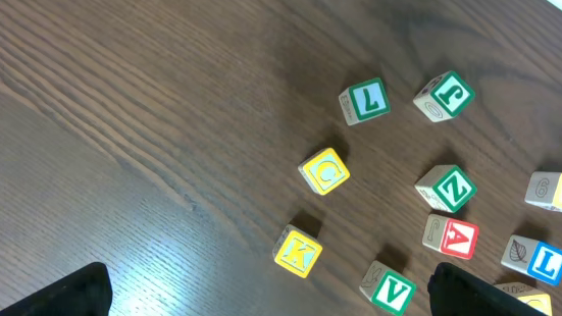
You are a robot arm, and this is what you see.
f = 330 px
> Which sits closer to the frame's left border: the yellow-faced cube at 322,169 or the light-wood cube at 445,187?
the yellow-faced cube
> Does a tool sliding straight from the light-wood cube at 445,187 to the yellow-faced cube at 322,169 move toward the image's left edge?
yes
